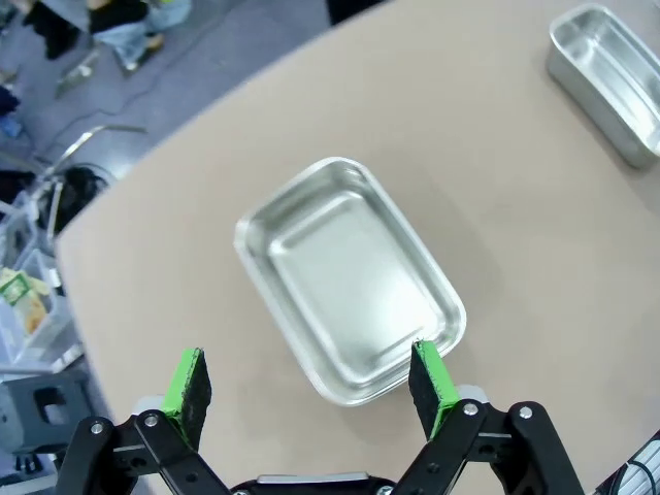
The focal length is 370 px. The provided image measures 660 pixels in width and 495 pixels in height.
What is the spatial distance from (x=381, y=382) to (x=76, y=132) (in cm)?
215.9

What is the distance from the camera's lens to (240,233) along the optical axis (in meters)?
0.323

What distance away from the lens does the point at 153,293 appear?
39.2 cm

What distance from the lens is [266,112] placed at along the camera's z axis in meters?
0.398

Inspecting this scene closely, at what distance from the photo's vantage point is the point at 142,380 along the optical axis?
1.238 feet

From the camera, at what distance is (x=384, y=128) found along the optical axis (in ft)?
1.197

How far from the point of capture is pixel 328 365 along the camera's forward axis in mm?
332

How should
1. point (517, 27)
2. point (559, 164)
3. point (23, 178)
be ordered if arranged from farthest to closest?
point (23, 178), point (517, 27), point (559, 164)

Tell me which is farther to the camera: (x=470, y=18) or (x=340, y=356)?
(x=470, y=18)

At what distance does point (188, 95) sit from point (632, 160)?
1.715 meters

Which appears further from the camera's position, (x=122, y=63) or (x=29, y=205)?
(x=122, y=63)

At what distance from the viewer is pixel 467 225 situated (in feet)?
1.090

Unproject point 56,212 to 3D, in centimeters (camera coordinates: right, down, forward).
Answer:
(-132.3, -21.2, 153.0)

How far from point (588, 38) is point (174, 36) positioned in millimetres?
1981

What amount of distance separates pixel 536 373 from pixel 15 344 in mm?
2183

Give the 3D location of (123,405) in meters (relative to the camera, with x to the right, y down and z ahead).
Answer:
(-0.236, 0.179, 0.378)

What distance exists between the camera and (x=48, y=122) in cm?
182.0

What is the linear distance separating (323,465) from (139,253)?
309 mm

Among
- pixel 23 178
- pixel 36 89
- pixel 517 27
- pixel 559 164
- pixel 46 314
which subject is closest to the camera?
pixel 559 164

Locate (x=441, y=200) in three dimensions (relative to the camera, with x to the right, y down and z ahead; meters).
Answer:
(0.114, -0.052, 0.341)

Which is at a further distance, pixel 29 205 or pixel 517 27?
pixel 29 205

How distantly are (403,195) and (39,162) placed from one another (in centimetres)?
232.7

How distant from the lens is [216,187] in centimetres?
39.6
